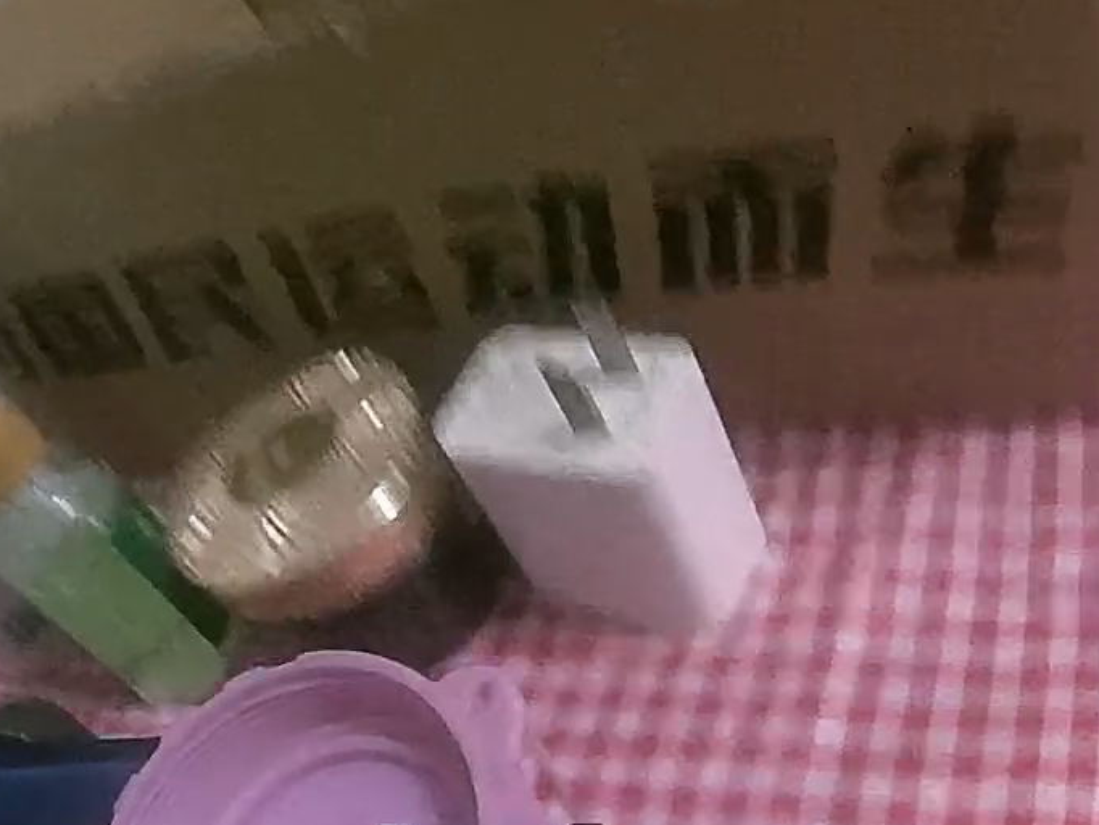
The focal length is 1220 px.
Q1. With pixel x increasing to the right, is the small green bottle near (97,567)'s x-coordinate minus the image centre's x positive or negative?
A. positive
B. negative
A1. B

Q2. A hand reaching in from which edge of the photo is less likely to knock the small green bottle near (97,567), left or right?
A. right
B. left
A2. A

